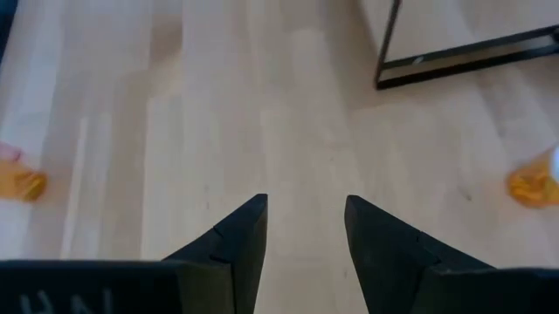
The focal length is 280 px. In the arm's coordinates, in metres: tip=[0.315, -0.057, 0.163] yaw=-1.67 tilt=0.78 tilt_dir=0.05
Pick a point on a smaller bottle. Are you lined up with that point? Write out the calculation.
Smaller bottle: pixel (534, 179)
Going straight down, the gripper lands at: (319, 253)
Gap right in the image ≈ 0.180 m
Gap up in the image ≈ 0.052 m
Image right, in the arm's axes = (cos(yaw), sin(yaw)) = (cos(-1.67), sin(-1.67)) = (-0.099, -0.995)
Image up, in the arm's axes = (-sin(yaw), cos(yaw)) = (0.995, -0.099)
Move = gap right * image right + gap up * image up = 0.180 * (-0.099, -0.995) + 0.052 * (0.995, -0.099) = (0.034, -0.184) m
Target = tip + move = (0.315, -0.057) + (0.034, -0.184) = (0.349, -0.241) m
Distance to move = sqrt(0.034^2 + (-0.184)^2) = 0.187 m
Lined up (within 0.02 m)? 0.187 >= 0.02, so no
